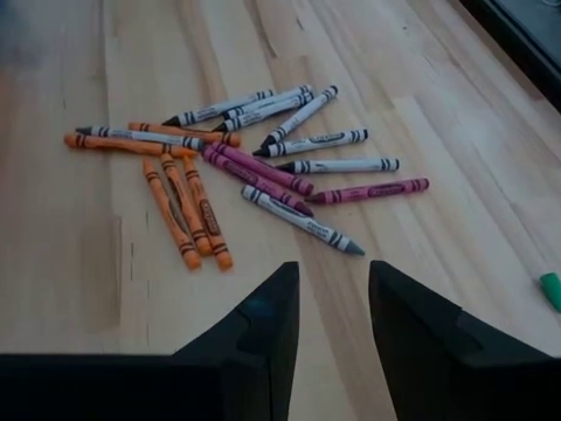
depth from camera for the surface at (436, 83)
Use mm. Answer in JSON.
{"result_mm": 348}
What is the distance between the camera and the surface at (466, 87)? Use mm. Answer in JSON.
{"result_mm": 348}
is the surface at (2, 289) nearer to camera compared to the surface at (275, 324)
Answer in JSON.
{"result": false}
